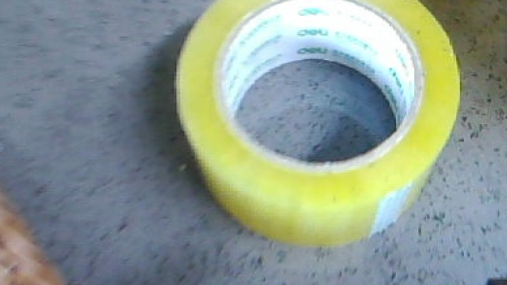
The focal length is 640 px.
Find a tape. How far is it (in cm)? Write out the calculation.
Pixel: (346, 16)
Edge pixels: (187, 39), (432, 161)
Apparent size = sqrt((432 - 187)^2 + (161 - 39)^2) = 274 px
Real size ≈ 11.1 cm
Distance from the camera = focal length * real size / apparent size = 640 * 11.1 / 274 = 25.9 cm
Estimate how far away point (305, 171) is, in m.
0.24
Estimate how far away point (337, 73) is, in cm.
31.4
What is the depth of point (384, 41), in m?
0.28
